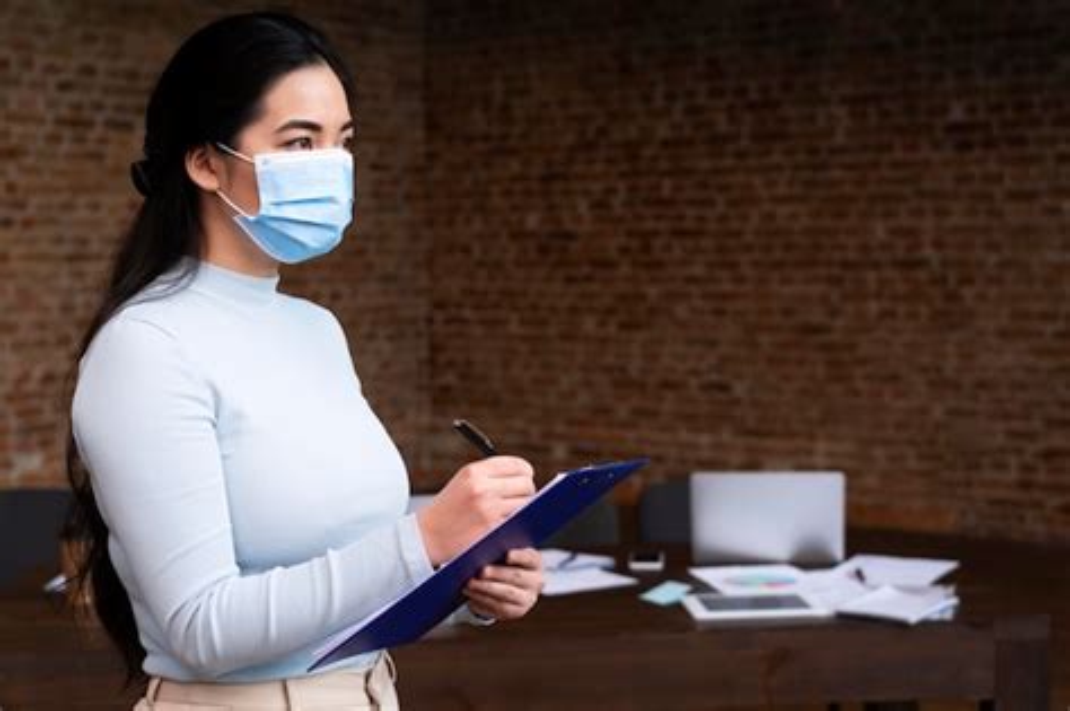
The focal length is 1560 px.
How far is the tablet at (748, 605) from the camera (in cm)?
329.9
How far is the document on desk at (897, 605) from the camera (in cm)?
329.9
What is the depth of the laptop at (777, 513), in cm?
367.2
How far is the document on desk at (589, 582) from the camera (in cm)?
360.9
